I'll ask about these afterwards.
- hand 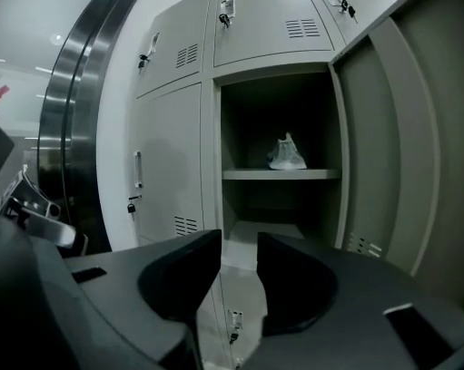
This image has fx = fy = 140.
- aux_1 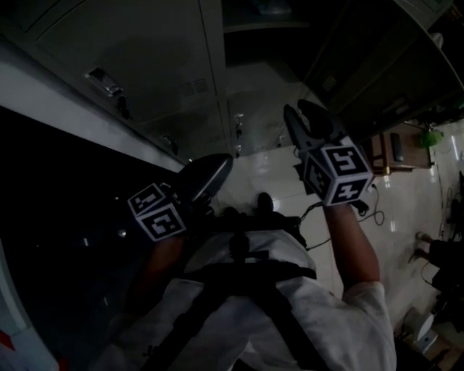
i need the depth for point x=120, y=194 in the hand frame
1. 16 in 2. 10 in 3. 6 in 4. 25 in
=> 1.
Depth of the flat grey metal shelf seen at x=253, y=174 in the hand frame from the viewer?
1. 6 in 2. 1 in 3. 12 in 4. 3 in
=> 3.
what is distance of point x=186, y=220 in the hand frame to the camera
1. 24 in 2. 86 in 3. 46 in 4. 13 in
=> 4.
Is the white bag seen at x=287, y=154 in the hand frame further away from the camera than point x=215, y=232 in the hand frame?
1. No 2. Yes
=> 2.
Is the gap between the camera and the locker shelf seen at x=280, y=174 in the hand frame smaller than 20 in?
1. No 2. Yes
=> 2.
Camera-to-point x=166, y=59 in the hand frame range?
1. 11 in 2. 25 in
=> 1.
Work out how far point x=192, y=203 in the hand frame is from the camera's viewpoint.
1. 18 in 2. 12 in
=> 2.
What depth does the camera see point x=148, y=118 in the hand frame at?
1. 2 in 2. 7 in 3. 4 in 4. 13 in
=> 4.
